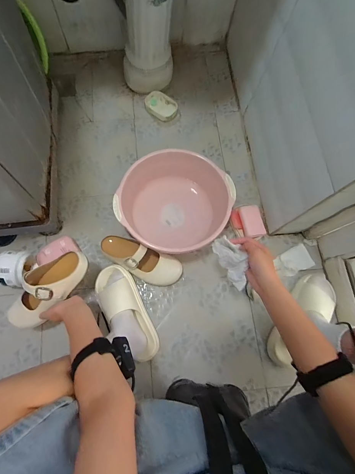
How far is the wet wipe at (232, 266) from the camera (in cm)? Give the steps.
Edge pixels: (216, 239), (245, 288)
Physical size ≈ 12.8 cm
Size in the image = √((245 − 216)² + (288 − 239)²) = 57 px
Focal length ≈ 240 px
Distance from the camera = focal length × physical size ÷ size in the image = 240 × 12.8 ÷ 57 = 53.9 cm
